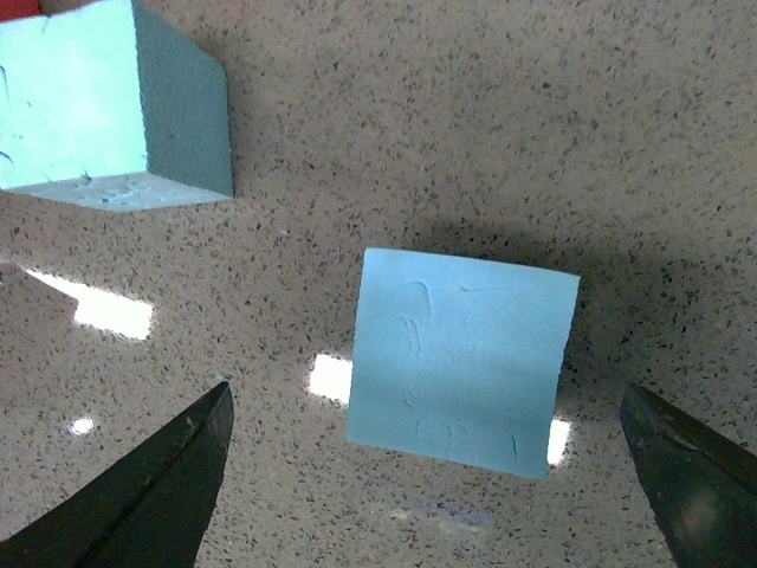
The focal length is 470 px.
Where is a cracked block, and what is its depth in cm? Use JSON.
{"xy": [461, 337], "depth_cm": 12.1}
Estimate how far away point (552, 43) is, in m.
0.17
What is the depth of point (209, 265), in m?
0.20
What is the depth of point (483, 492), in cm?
17.8
